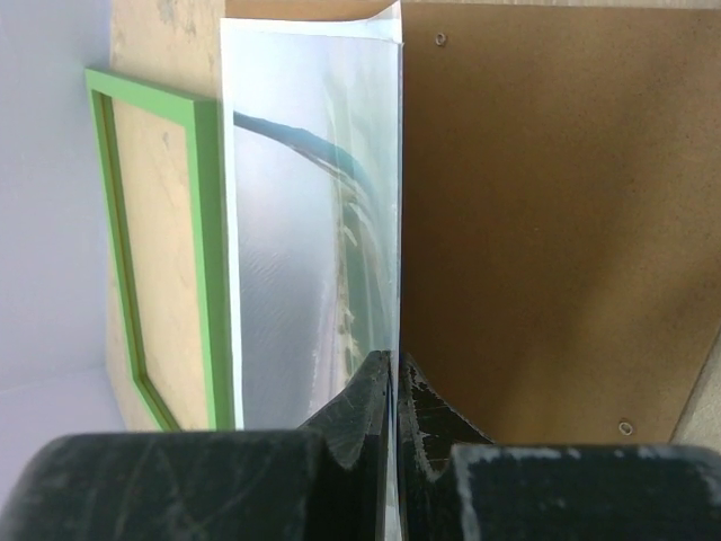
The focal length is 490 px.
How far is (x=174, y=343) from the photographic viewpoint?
578mm

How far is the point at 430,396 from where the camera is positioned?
0.330 ft

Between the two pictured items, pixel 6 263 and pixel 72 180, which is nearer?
pixel 72 180

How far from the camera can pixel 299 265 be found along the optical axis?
0.263 metres

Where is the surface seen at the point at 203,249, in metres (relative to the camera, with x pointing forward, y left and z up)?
(0.383, 0.119, 0.016)

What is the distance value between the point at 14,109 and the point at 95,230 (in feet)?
0.755

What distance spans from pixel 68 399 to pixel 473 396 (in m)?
1.057

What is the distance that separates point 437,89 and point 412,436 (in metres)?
0.145

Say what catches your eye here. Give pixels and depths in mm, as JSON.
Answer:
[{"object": "backing board", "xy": [589, 203], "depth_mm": 146}]

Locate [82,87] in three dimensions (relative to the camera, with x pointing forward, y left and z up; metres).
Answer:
(0.591, 0.320, 0.212)

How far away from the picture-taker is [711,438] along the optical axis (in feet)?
0.428

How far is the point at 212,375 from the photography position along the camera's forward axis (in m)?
0.428

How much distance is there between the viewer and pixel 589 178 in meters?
0.145

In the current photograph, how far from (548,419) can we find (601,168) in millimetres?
92

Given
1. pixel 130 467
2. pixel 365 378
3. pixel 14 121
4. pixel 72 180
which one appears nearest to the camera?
pixel 130 467

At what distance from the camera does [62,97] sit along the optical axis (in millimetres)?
590

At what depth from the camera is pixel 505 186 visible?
170 mm

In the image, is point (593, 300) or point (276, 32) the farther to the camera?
point (276, 32)
